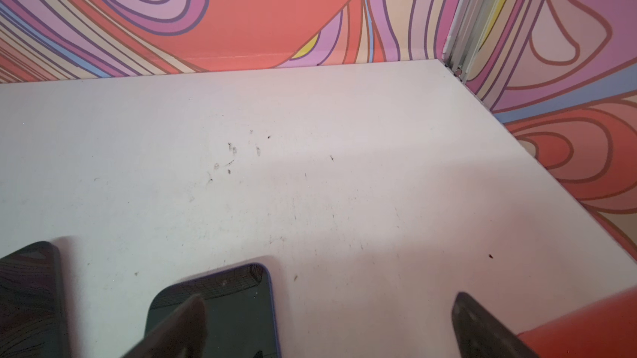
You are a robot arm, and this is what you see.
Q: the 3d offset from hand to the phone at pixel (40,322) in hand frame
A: left by 17.2 centimetres, down by 5.5 centimetres, forward by 2.9 centimetres
